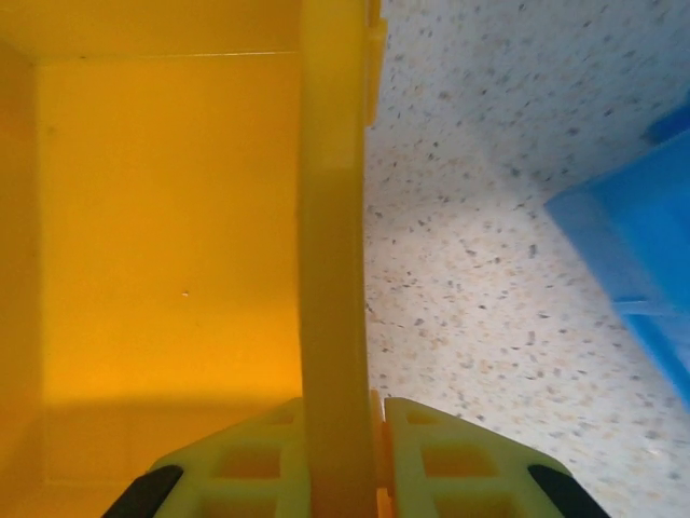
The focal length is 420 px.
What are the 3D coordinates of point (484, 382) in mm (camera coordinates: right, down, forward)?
(55, 47, 166)

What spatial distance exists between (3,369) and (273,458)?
0.113 m

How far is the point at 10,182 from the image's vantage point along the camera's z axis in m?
0.133

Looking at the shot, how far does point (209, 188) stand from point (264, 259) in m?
0.030

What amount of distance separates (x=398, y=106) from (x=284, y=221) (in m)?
0.071

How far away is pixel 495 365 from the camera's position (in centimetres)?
16.6

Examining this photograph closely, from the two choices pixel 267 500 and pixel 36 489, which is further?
pixel 36 489

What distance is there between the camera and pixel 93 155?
0.462 feet

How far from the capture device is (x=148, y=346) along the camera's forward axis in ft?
0.471

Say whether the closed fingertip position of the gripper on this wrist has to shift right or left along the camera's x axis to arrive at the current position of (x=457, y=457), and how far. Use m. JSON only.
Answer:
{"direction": "right", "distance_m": 0.017}

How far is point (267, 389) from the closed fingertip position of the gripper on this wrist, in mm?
59

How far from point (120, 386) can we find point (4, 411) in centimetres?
3.2

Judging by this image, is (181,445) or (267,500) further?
(181,445)

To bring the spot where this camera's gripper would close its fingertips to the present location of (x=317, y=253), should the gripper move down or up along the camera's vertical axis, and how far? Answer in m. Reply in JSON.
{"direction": "up", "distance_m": 0.036}

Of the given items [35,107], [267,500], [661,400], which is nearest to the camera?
[267,500]

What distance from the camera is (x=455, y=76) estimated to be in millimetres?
170

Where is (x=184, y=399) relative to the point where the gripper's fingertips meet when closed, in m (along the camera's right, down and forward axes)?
(-0.057, 0.012, 0.051)

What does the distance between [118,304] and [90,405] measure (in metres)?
0.036

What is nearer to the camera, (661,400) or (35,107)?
(35,107)

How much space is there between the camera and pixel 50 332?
0.142m

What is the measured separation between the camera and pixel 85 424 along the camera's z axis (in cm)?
14.3

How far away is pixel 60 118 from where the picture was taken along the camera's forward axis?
5.51 inches

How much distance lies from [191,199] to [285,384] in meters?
0.071

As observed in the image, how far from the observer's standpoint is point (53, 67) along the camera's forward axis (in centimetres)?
14.0

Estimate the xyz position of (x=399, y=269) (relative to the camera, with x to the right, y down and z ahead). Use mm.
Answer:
(21, 2, 170)

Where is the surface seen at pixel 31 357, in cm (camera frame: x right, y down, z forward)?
(-10.4, 3.1, 13.8)

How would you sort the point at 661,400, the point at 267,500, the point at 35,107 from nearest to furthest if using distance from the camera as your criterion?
the point at 267,500 → the point at 35,107 → the point at 661,400
